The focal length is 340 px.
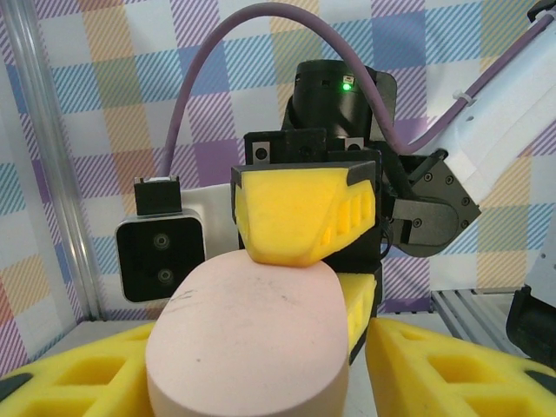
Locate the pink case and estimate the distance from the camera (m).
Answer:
(247,343), 0.063 m

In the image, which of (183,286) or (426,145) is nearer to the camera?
(183,286)

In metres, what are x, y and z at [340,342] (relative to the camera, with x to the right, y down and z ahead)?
(0.013, 0.026, 0.067)

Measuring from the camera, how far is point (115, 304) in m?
0.78

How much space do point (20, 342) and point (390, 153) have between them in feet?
2.30

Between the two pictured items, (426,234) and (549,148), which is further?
(549,148)

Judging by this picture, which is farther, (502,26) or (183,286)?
(502,26)

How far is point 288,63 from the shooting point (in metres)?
0.61

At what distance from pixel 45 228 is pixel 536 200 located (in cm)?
94.2

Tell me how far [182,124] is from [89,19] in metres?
0.26

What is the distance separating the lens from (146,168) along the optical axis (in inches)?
27.42

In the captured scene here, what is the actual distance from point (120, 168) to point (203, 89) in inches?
9.50

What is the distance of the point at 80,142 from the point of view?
699 mm

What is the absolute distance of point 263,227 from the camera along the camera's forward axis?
89 mm

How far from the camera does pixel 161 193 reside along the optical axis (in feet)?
0.55

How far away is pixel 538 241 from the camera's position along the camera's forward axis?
630 millimetres

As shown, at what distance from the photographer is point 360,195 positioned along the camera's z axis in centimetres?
11.5

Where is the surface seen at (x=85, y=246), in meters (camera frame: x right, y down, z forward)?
(-0.409, 0.080, 0.739)
